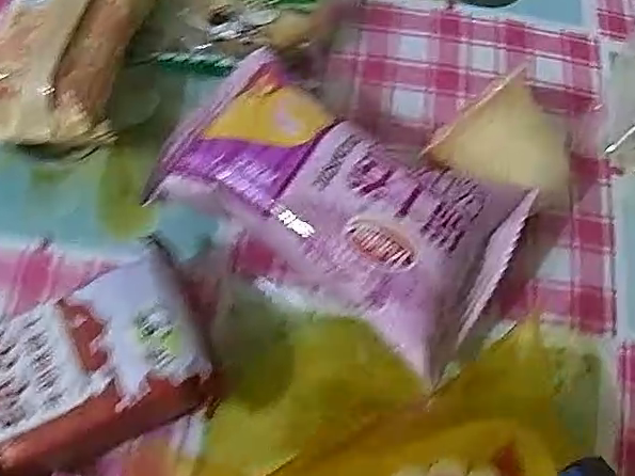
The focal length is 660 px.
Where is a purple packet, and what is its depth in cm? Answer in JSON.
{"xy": [402, 241], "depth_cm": 16.0}
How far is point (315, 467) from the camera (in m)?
0.130
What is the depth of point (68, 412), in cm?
16.0
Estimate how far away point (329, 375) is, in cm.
18.3
